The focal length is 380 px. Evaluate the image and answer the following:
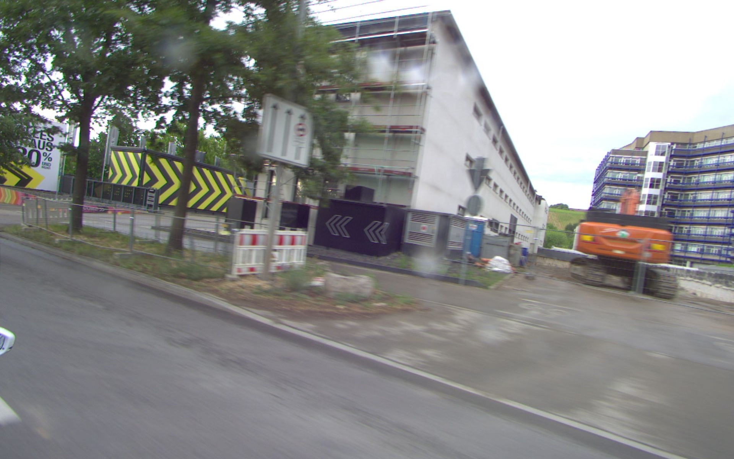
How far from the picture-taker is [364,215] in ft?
53.5

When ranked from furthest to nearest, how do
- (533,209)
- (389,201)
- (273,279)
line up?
(533,209) → (389,201) → (273,279)

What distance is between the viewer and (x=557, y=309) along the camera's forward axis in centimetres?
908

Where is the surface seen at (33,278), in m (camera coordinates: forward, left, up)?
(7.03, 6.25, -0.69)

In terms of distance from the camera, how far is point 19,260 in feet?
28.6

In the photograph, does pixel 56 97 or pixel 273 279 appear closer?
pixel 273 279

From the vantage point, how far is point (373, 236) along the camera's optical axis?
1591 cm

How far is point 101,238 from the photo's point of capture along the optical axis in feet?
44.5

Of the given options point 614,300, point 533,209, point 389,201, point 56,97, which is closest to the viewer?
point 614,300

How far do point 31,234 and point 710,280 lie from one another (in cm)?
6723

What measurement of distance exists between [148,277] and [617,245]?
14.8 m

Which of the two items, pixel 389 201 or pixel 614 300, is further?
pixel 389 201

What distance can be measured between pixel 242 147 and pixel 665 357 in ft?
37.4

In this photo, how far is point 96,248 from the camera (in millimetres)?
10829

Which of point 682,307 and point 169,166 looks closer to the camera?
point 682,307

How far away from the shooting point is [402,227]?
1757 centimetres

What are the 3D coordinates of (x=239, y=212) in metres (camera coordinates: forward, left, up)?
(19.90, 6.79, 1.41)

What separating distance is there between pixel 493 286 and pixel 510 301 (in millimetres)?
1799

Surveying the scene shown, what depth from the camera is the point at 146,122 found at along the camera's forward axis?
18.4 metres

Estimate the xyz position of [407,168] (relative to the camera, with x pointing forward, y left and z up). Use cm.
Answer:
(1806, -185, 329)

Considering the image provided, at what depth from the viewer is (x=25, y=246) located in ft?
36.7

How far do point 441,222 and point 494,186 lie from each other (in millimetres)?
23535

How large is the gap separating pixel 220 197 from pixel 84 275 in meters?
44.2
